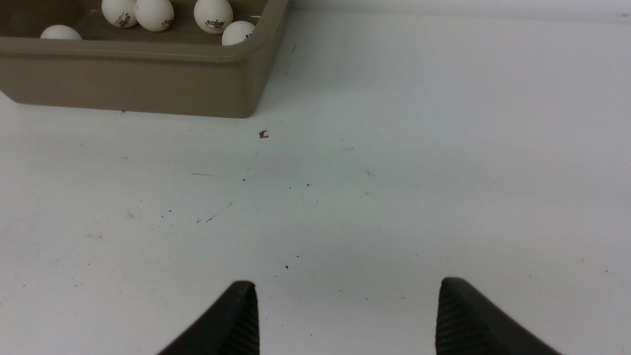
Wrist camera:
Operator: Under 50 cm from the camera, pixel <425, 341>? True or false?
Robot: true
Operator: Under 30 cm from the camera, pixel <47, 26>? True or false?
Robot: false
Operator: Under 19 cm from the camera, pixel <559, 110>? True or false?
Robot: false
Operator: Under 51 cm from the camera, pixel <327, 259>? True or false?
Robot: true
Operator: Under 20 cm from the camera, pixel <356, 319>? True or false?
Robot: false
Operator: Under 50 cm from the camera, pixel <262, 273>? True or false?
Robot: true
